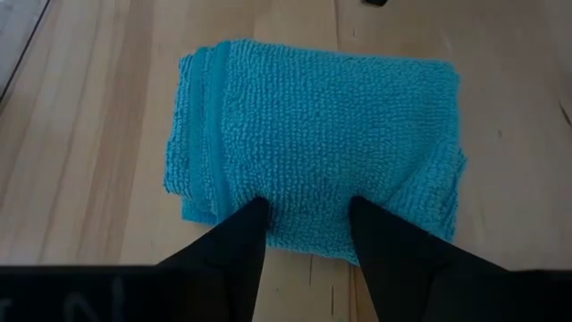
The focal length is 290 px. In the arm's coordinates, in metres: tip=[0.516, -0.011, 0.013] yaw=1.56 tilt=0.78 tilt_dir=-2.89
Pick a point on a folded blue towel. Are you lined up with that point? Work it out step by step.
Folded blue towel: at (313, 148)
Spot straight below the gripper: (315, 214)
Offset right in the picture: about 0.003 m
Offset up in the picture: about 0.019 m
Picture right, in the arm's axes = (cos(yaw), sin(yaw)) = (cos(1.56), sin(1.56)) = (0.011, 1.000)
Picture up, in the arm's axes = (-sin(yaw), cos(yaw)) = (-1.000, 0.011)
Move = offset right * picture right + offset up * picture up = 0.003 * (0.011, 1.000) + 0.019 * (-1.000, 0.011) = (-0.019, 0.003) m
Goal = tip + move = (0.516, -0.011) + (-0.019, 0.003) = (0.497, -0.008) m
Length of the move = sqrt((-0.019)^2 + 0.003^2) = 0.019 m
Lined up (within 0.02 m)? 0.019 < 0.02, so yes
